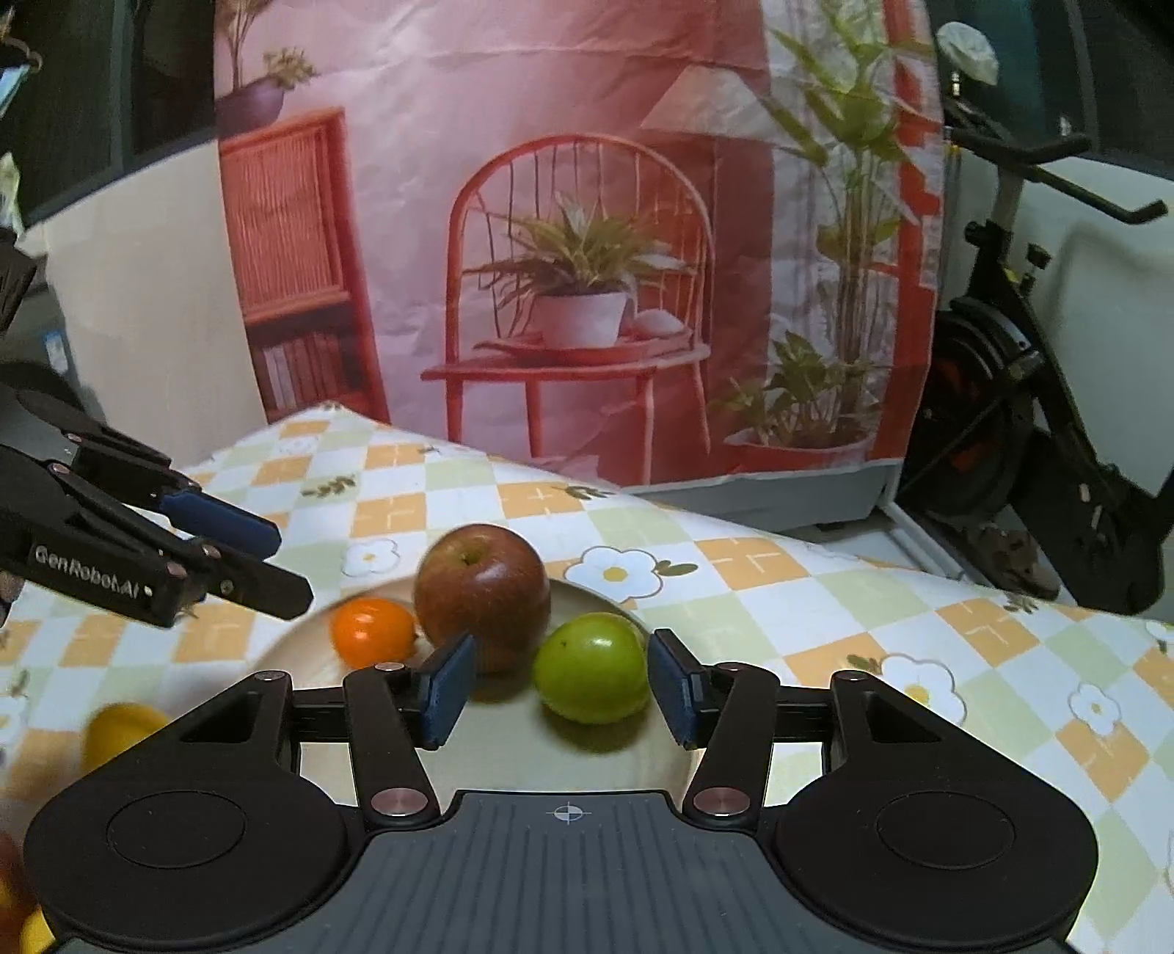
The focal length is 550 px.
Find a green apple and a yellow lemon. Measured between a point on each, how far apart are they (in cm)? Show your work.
Green apple: pixel (588, 667), depth ~ 20.0 cm
Yellow lemon: pixel (116, 726), depth ~ 15.3 cm
Offset in the image plane ~ 19.1 cm
Depth offset = 20.0 - 15.3 = 4.7 cm
Straight-line distance = sqrt(offset in the image plane**2 + depth offset**2) = sqrt(19.1**2 + 4.7**2) = 19.7 cm
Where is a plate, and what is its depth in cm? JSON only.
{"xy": [507, 743], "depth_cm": 21.3}
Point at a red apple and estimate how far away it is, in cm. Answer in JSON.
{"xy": [483, 581], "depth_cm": 22.2}
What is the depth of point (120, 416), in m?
0.998
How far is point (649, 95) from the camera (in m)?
0.631
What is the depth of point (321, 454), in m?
0.492
